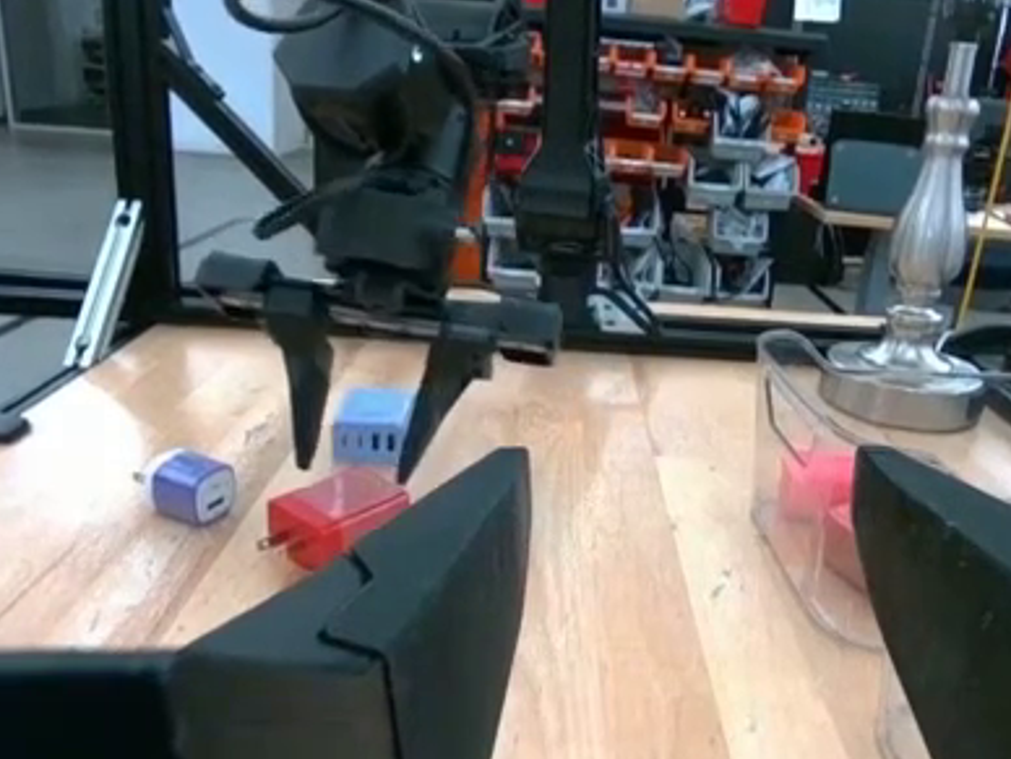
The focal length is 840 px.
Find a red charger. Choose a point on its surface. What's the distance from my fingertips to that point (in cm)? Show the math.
Where the fingertips would meet: pixel (690, 478), depth ≈ 10.9 cm
Red charger: pixel (324, 515), depth ≈ 40.7 cm
Forward = object depth − fingertip depth = 40.7 − 10.9 = 29.8 cm
Right of the fingertips ≈ -14.8 cm
Down from the fingertips ≈ 6.9 cm
Total distance = √(forward² + right² + down²) = √(29.8² + (-14.8)² + 6.9²) = 34.0 cm
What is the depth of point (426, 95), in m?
0.40
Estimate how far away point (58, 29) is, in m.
4.92
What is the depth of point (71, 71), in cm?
498.8
